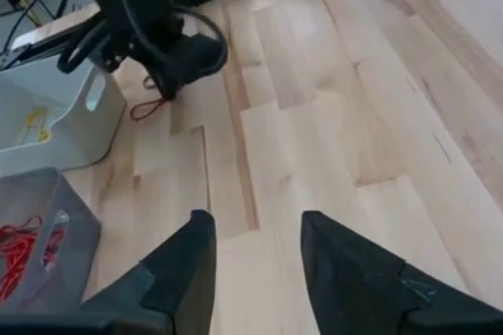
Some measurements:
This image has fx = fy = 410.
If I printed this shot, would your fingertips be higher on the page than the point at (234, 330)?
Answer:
yes
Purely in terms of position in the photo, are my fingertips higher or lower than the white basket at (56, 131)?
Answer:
lower
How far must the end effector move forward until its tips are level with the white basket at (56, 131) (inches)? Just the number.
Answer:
13.2
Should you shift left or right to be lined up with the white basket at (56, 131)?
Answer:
left
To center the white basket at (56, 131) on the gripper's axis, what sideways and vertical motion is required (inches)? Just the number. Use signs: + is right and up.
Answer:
-7.6, -2.8
